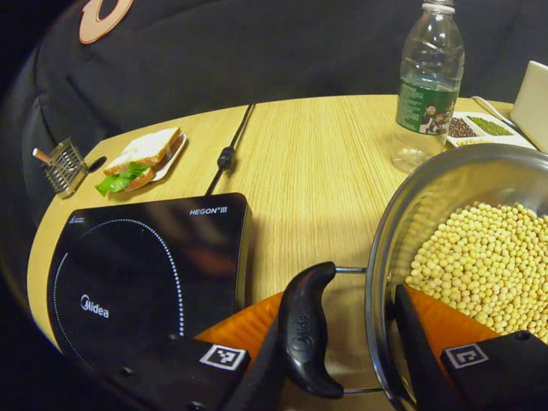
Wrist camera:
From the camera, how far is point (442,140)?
Approximately 20.5 centimeters.
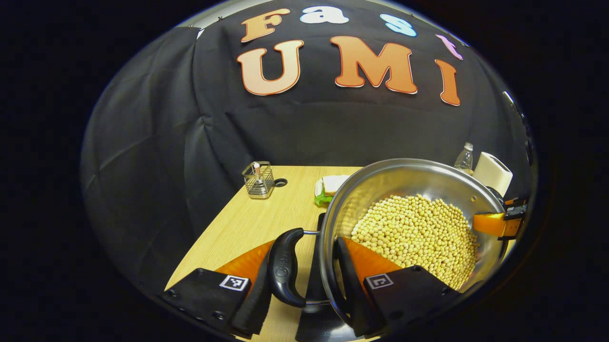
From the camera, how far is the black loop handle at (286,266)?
Approximately 8.6 centimeters.
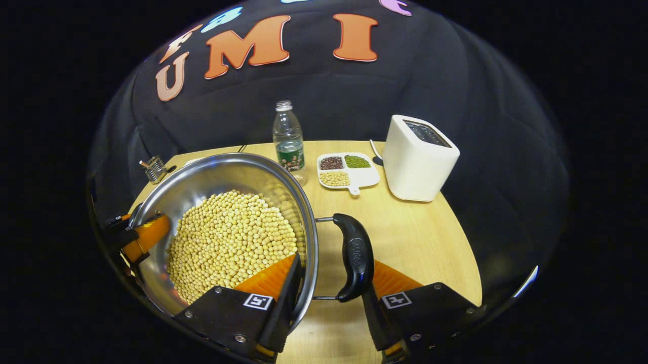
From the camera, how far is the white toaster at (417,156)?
Approximately 25.6 centimeters.
